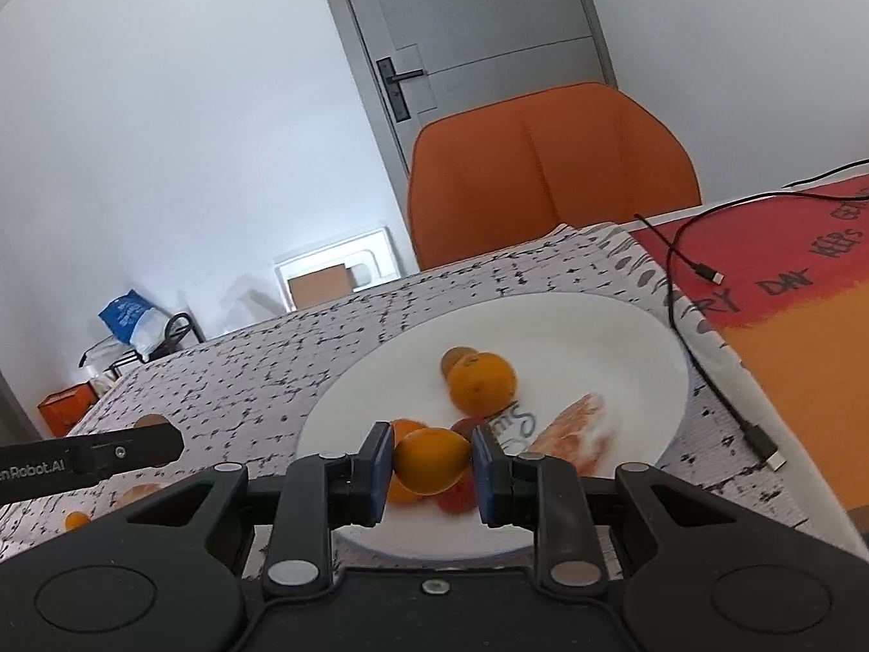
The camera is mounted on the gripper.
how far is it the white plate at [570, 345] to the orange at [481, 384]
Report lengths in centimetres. 6.5 centimetres.
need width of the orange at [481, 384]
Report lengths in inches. 1.5 inches.
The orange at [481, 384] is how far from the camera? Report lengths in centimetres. 25.6 centimetres.
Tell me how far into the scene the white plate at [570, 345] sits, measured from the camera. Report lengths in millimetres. 281 millimetres.
